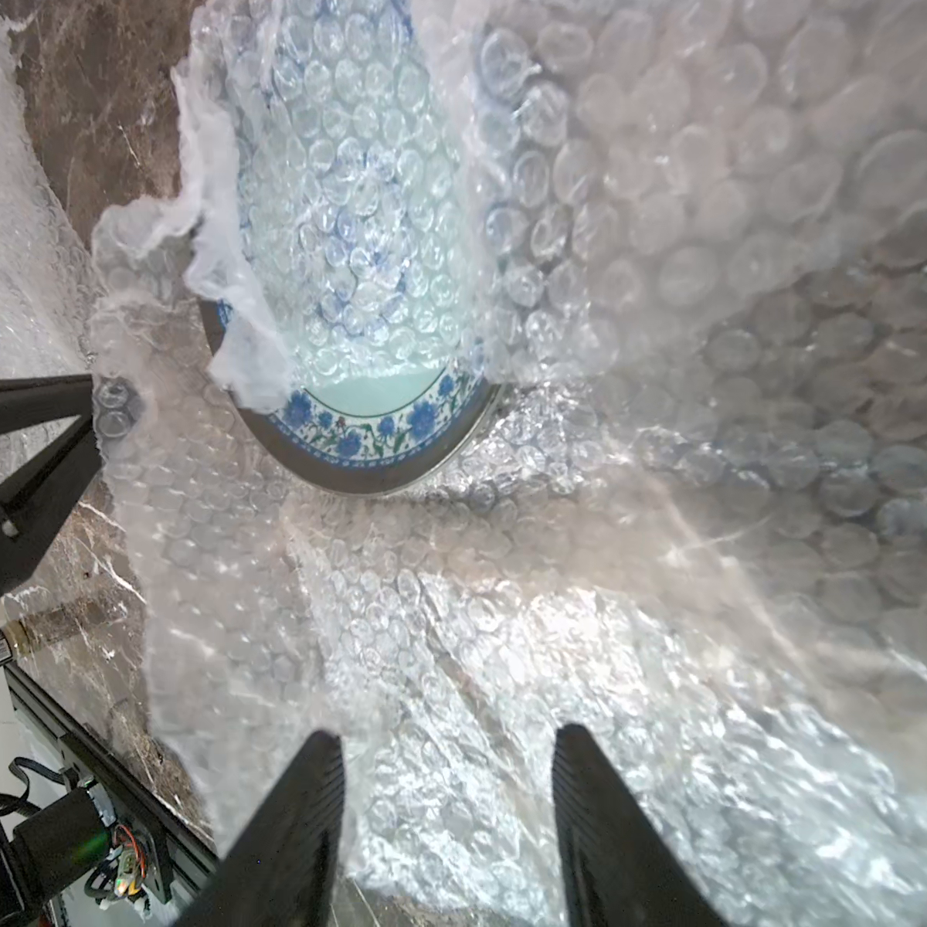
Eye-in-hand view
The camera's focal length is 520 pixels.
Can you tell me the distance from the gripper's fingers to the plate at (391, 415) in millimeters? 109
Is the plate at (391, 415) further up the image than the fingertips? yes
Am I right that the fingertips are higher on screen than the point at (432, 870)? yes
